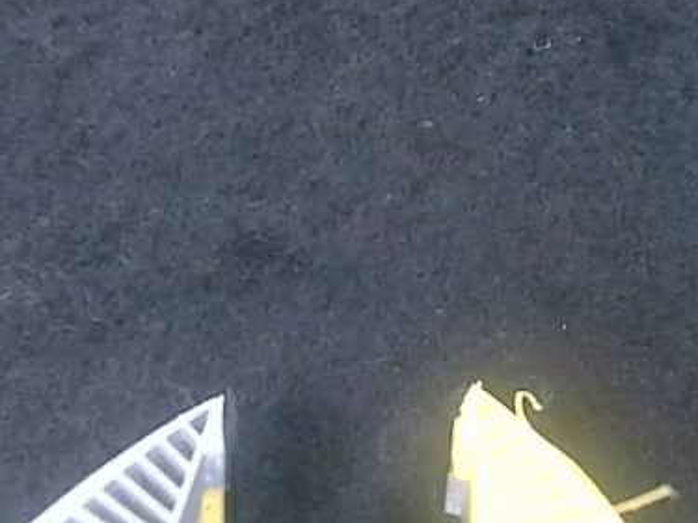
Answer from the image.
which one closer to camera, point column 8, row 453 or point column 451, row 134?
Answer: point column 8, row 453
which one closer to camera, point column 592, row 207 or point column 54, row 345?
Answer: point column 54, row 345
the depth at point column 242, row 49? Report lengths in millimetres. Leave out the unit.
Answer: 146
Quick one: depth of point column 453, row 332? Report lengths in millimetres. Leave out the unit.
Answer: 147
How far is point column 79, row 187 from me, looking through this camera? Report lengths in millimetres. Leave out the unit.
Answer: 137
